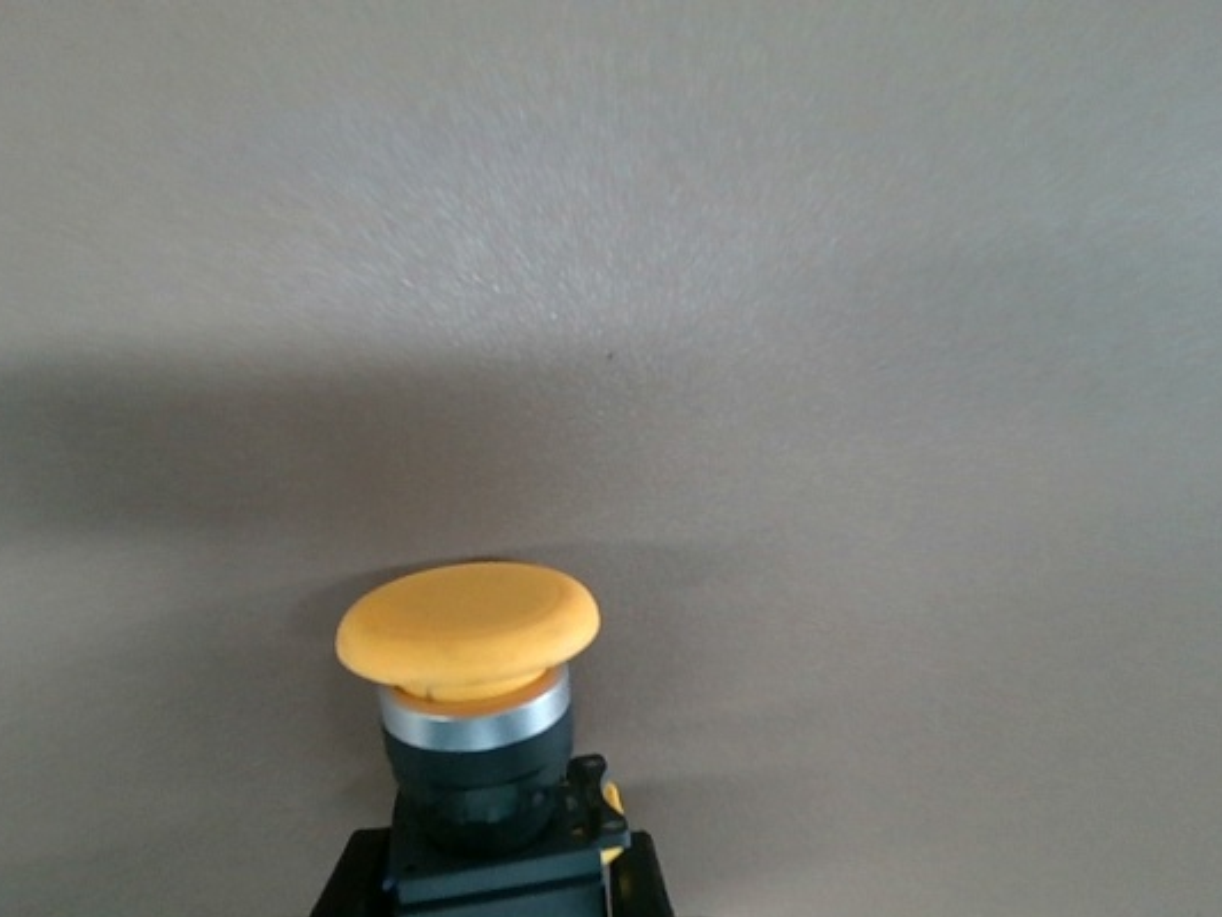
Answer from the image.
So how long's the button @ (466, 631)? Roughly 3.9 centimetres
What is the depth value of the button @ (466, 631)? Roughly 12.8 centimetres
